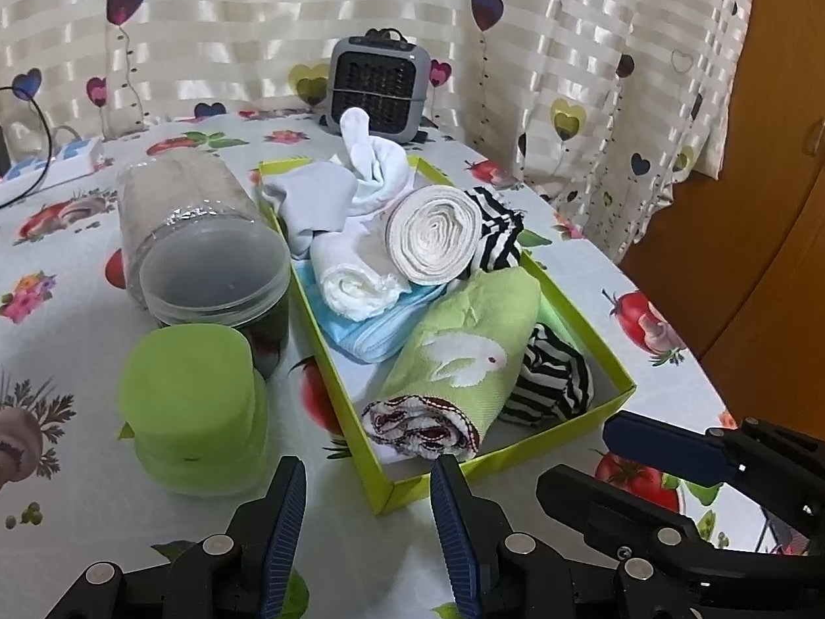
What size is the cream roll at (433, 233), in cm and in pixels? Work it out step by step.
Physical span ≈ 4.3 cm
Edges: (400, 200), (467, 266)
Apparent span = √((467 − 400)² + (266 − 200)²) = 94 px
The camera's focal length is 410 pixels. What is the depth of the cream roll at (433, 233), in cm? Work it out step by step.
Distance = focal length × physical span / apparent span = 410 × 4.3 / 94 = 18.8 cm
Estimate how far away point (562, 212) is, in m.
0.841
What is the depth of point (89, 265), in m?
0.247
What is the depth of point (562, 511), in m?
0.111
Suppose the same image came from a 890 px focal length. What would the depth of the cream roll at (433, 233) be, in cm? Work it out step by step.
Distance = focal length × physical span / apparent span = 890 × 4.3 / 94 = 40.7 cm
